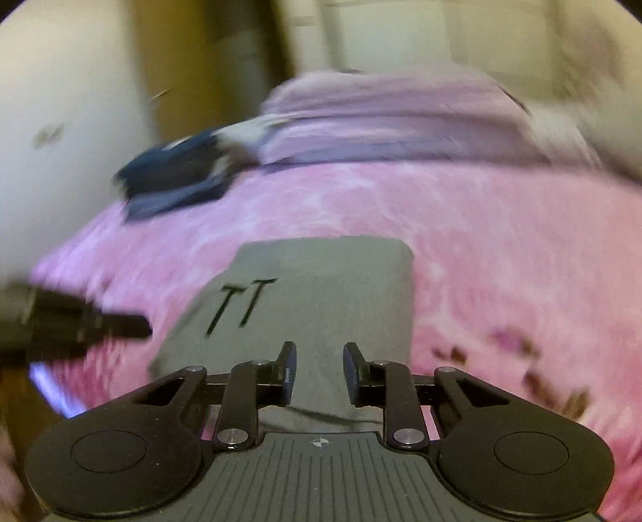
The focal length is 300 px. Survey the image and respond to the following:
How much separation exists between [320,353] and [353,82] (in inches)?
27.81

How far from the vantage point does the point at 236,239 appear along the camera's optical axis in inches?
20.52

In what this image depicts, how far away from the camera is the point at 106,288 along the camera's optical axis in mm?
454

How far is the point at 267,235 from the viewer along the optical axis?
1.684 ft

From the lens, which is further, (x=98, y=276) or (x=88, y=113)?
(x=88, y=113)

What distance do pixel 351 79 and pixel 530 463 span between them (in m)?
0.830

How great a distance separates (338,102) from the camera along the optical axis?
0.687 meters

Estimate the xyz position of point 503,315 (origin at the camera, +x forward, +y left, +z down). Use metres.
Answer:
(0.267, -0.200, 0.042)

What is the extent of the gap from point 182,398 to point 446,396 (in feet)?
0.237

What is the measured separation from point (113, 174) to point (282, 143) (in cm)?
137.4

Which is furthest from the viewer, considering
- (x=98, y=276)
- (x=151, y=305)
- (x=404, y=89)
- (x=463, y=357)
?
(x=404, y=89)

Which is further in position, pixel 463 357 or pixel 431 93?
pixel 431 93

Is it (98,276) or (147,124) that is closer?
(98,276)

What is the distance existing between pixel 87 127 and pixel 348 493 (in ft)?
6.592

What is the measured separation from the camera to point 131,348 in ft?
1.065

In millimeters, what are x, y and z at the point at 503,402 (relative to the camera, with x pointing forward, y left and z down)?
(64, -52, 35)

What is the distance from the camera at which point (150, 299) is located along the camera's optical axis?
0.407 m

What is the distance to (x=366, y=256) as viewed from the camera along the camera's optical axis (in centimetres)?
31.4

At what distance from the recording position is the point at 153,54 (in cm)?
139.7

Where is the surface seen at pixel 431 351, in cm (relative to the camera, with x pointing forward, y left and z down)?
(25.5, -11.0, 7.0)

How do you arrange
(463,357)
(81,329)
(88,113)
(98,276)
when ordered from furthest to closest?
(88,113), (98,276), (463,357), (81,329)

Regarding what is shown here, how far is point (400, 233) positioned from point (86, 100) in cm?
191.4

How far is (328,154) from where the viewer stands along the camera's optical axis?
765mm
